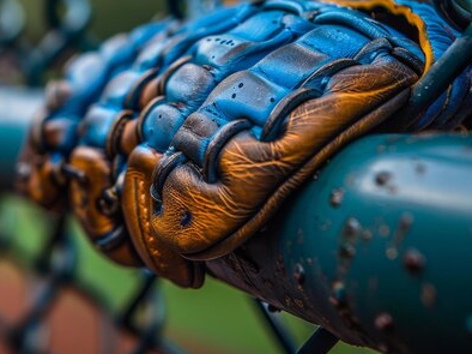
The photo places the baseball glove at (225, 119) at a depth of 524 mm.
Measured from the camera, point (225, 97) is 528 mm away.
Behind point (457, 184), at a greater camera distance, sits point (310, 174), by 65 mm.
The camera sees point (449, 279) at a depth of 419 mm.
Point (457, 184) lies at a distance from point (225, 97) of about 129 mm.
